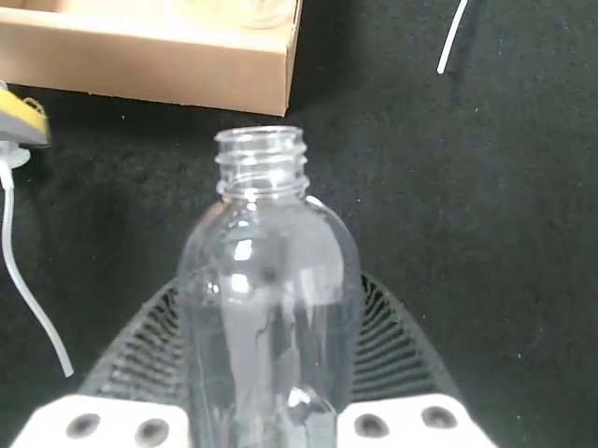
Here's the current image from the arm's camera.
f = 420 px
How far away from the viewer does point column 573, row 287 sit? about 19.5cm
camera to point column 131, row 216 distance pls about 20.0cm
If I drew a straight line from point column 131, row 216 to point column 580, row 343, how long would it be? about 21.2cm
How far away from the viewer does point column 391, row 65 sit? about 22.1cm
